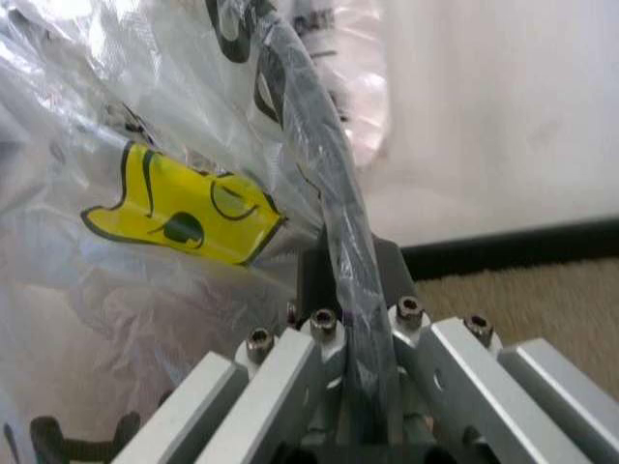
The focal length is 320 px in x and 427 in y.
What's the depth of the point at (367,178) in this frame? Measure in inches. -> The point at (367,178) sits about 16.7 inches away.
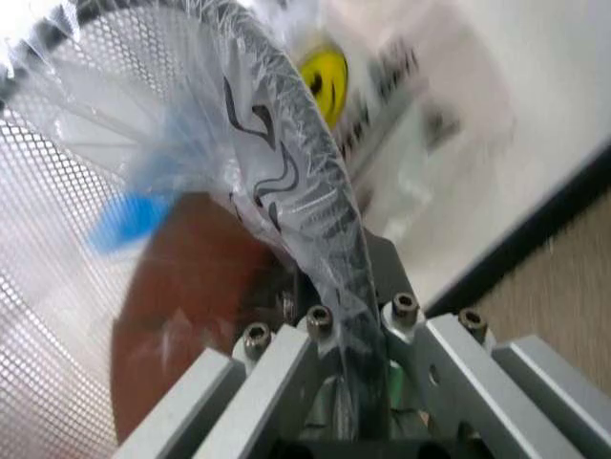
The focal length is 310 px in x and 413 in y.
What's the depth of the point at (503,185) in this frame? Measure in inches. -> The point at (503,185) sits about 16.3 inches away.
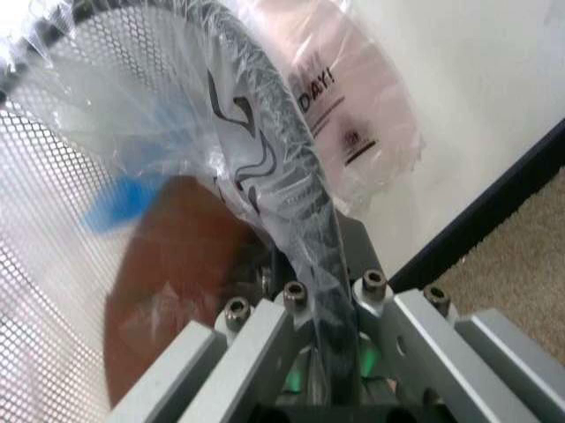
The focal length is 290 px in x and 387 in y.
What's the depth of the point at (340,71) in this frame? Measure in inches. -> The point at (340,71) sits about 11.3 inches away.
